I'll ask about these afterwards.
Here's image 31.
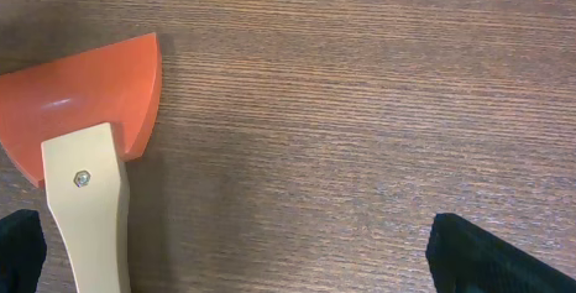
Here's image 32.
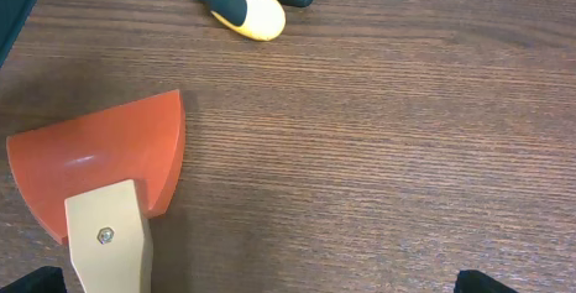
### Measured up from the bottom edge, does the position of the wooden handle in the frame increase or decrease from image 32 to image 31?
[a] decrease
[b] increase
[b] increase

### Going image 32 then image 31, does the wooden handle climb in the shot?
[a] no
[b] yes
[b] yes

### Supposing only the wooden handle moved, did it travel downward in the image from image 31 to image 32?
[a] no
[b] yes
[b] yes

